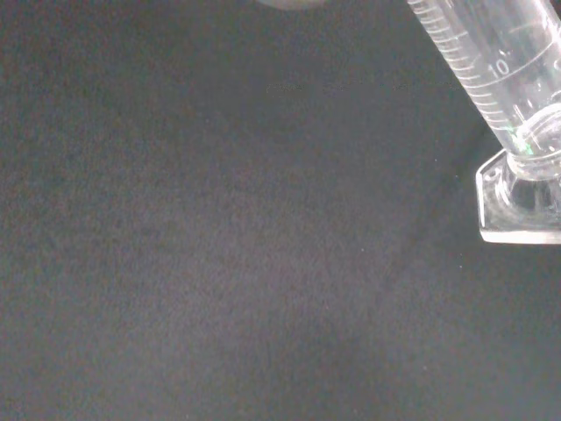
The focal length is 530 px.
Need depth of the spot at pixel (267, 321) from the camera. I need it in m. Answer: 0.326
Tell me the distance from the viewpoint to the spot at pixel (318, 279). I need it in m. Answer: 0.325
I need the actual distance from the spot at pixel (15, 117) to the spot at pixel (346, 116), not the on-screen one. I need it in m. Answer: 0.167
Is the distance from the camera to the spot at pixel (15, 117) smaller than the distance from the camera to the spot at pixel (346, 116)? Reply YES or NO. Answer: YES.
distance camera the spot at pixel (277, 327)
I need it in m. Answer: 0.329
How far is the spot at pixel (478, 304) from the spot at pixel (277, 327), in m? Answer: 0.139
